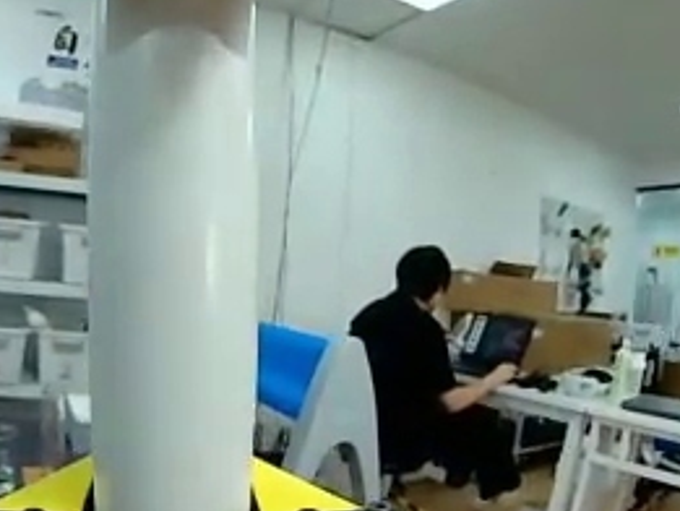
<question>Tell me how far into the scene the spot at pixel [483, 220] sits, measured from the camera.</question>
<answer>158 in from the camera.</answer>
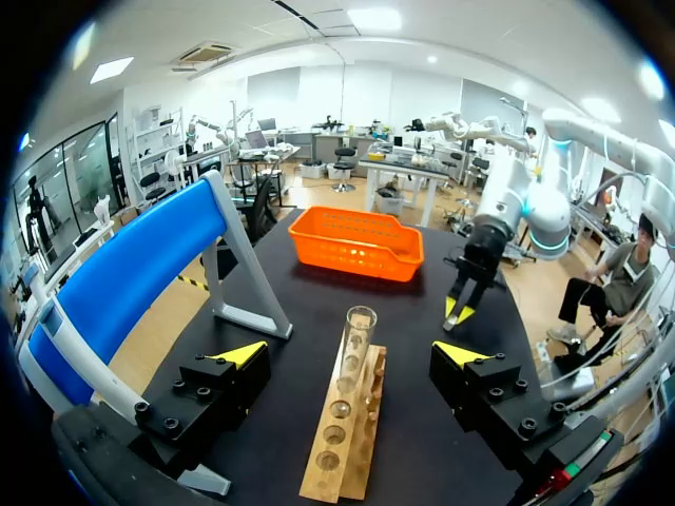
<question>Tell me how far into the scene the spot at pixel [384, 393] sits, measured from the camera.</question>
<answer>11 in from the camera.</answer>
